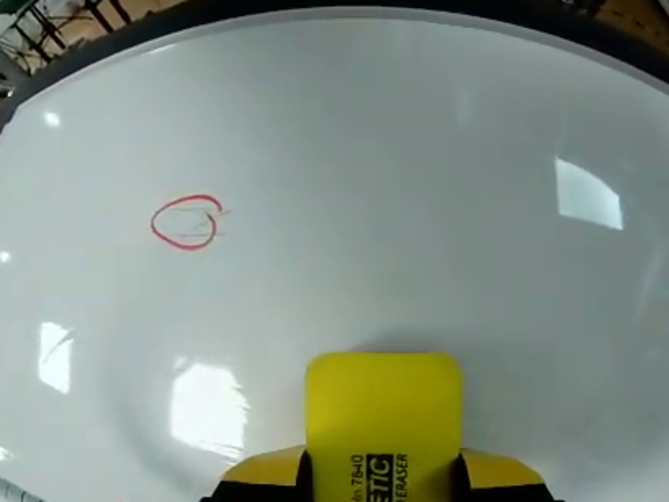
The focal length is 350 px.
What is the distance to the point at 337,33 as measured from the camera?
0.584ft

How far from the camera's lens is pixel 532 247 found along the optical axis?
127mm

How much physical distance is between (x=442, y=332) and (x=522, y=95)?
0.130 meters

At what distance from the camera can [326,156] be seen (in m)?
0.153

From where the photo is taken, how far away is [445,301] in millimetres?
127

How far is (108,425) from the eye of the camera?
0.447 ft

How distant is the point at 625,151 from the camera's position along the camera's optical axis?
5.18 inches

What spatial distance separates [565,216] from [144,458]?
9.04 inches

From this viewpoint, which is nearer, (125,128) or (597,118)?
(597,118)

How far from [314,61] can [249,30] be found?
2.64 inches

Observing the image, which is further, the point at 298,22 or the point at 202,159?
the point at 298,22

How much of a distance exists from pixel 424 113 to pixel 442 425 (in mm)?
134

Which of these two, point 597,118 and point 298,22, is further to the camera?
point 298,22

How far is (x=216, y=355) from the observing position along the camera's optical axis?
0.136 meters

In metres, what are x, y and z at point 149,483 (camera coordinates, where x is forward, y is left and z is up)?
(0.125, 0.098, -0.108)

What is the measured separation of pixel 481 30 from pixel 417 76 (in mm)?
64

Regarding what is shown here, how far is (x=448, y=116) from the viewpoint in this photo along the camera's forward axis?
14.9cm

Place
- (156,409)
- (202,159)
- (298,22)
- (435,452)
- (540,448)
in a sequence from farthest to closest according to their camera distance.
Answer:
(298,22), (202,159), (156,409), (540,448), (435,452)

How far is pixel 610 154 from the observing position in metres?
0.132

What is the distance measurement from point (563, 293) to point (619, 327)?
0.112 ft

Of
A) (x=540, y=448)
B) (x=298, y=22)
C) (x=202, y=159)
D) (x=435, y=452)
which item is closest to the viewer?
(x=435, y=452)

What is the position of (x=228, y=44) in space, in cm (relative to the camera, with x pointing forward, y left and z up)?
(19.2, 7.4, 13.8)

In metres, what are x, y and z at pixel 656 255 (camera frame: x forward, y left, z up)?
(0.115, -0.156, 0.005)
